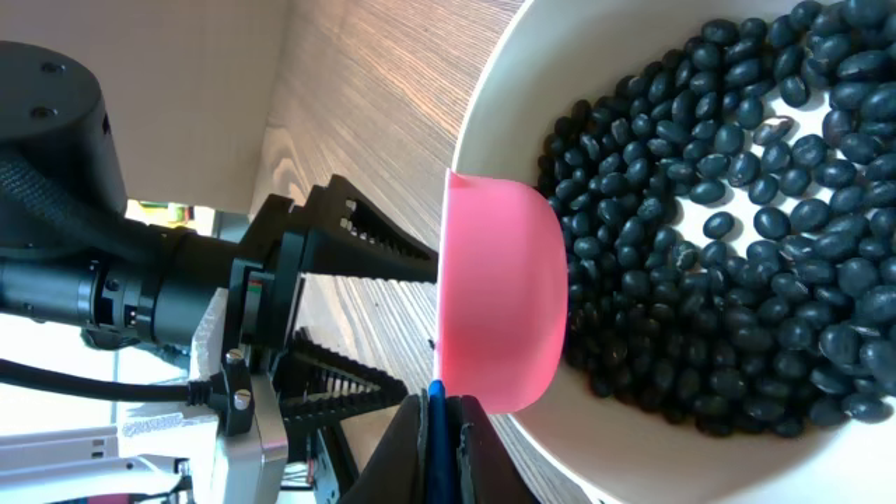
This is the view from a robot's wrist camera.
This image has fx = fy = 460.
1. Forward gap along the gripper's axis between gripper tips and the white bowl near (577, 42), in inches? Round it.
That'd be 4in.
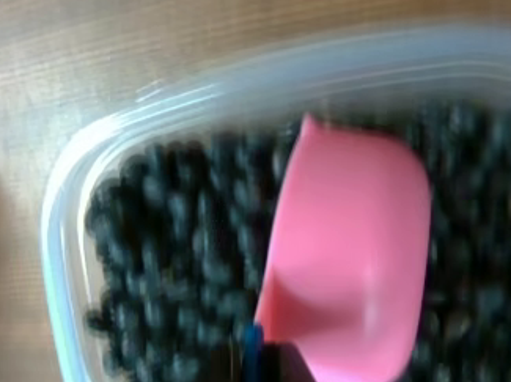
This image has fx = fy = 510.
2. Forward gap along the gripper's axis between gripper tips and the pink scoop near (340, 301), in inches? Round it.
That'd be 1in.
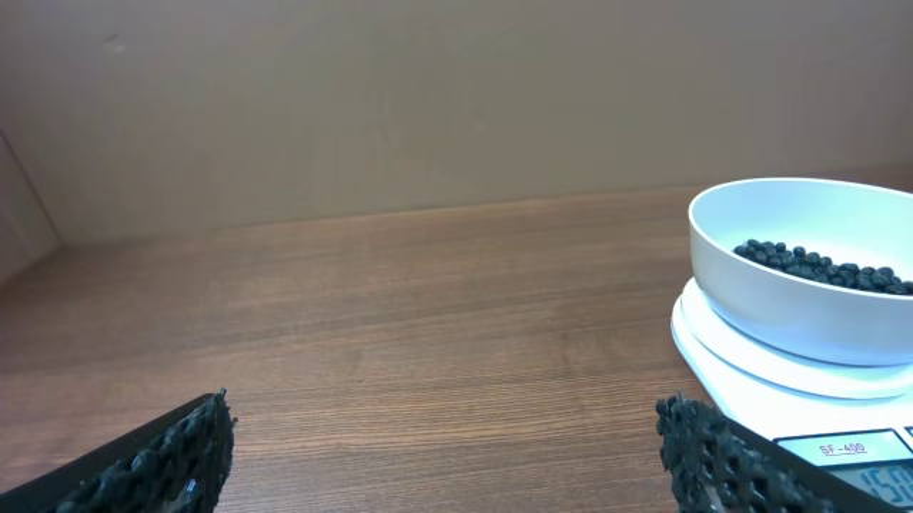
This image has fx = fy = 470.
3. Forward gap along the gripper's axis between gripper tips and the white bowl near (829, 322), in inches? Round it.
That'd be 5in.
